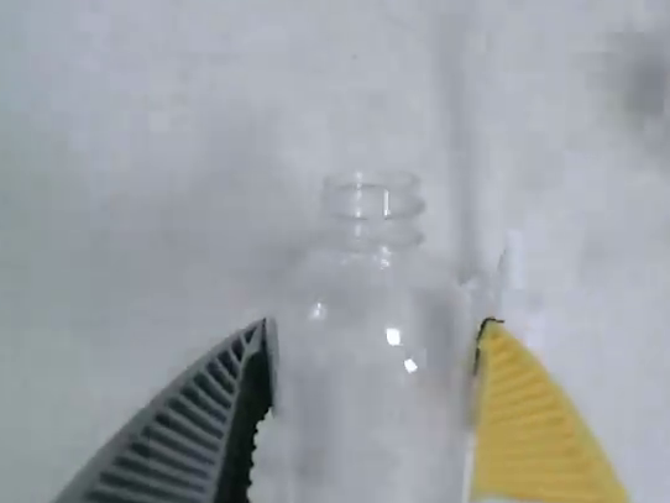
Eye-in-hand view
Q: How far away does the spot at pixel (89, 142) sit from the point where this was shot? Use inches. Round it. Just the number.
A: 6
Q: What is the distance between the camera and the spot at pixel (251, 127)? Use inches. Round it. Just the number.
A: 6
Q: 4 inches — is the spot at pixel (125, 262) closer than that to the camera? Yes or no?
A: No
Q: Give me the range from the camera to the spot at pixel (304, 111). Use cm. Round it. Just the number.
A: 15
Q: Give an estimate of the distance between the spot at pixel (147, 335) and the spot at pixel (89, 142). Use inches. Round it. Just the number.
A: 2
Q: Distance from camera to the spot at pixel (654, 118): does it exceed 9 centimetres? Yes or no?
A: Yes
